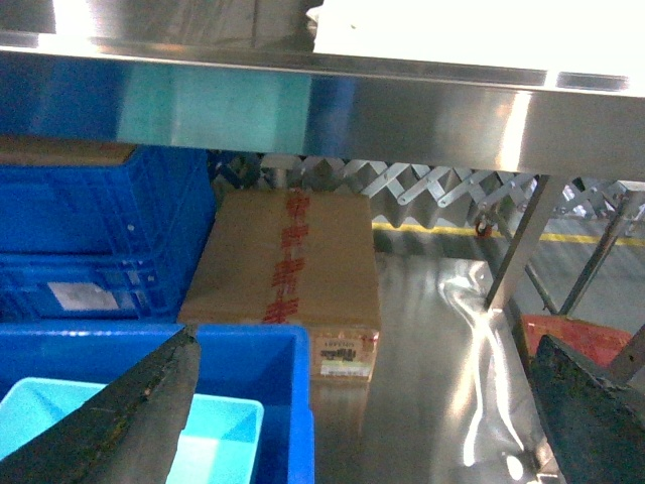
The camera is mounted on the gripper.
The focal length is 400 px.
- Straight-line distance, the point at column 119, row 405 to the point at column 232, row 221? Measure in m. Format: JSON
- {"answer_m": 0.908}
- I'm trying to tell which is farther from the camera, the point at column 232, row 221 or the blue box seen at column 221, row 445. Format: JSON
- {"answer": "point at column 232, row 221"}
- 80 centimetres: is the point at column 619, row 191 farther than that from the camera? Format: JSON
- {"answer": true}
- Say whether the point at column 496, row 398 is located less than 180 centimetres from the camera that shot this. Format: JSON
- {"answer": true}
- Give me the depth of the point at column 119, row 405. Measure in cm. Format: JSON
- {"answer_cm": 7.0}
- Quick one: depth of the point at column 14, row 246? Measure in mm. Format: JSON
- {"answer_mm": 628}
